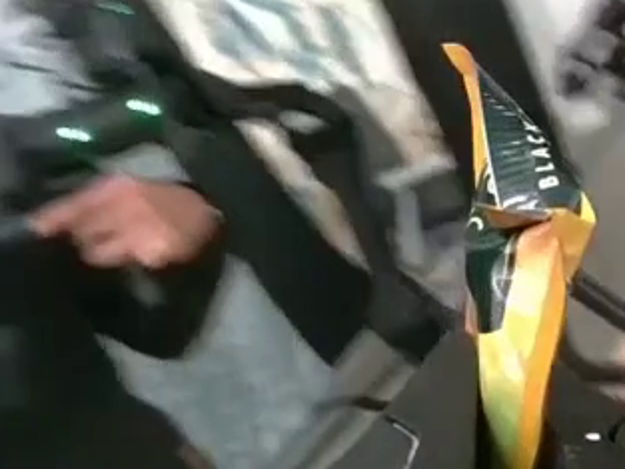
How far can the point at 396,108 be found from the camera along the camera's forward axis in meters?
3.048

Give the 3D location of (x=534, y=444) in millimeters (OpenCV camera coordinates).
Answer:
(26, 25, 73)

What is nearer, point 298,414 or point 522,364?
point 522,364

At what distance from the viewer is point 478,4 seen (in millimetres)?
3069

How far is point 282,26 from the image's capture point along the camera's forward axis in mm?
2856

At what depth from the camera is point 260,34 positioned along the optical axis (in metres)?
2.825

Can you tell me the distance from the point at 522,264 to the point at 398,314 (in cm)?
81.3

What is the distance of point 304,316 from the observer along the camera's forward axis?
9.439 feet

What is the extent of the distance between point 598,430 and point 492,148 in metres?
0.044

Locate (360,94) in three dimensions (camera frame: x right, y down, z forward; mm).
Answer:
(226, -630, 2959)

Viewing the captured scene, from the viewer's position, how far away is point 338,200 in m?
0.843

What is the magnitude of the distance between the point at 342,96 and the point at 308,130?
6.965 feet

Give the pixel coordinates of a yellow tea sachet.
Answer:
(514, 282)

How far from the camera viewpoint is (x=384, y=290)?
2.878ft

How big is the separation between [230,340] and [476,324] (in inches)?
102.55

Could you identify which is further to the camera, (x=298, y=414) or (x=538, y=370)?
(x=298, y=414)

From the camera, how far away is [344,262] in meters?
3.062
